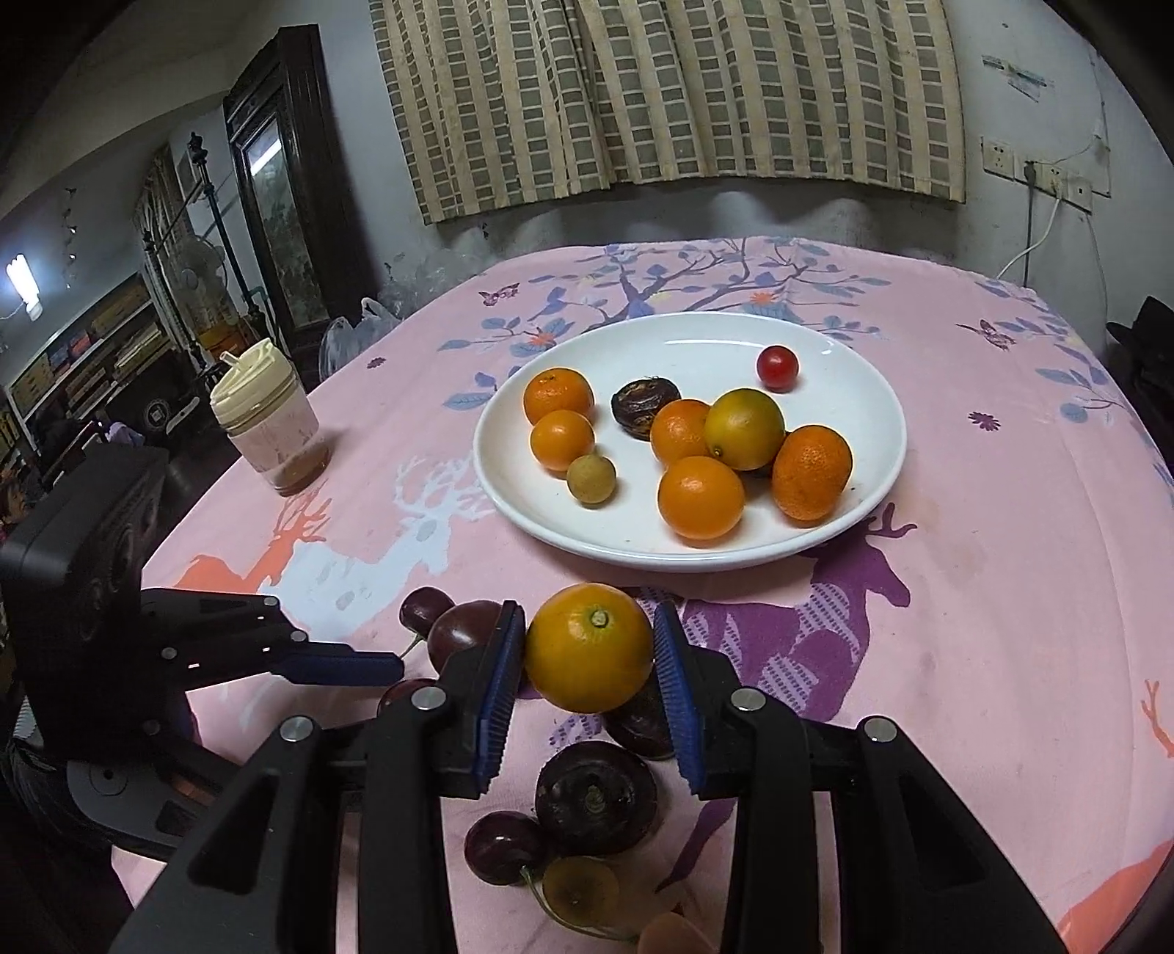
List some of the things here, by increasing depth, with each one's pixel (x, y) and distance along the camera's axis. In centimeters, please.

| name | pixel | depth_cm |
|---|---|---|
| red cherry tomato | [778, 367] | 27.5 |
| plastic jar | [262, 404] | 28.4 |
| white oval plate | [708, 355] | 32.7 |
| white plastic bag | [342, 343] | 112.7 |

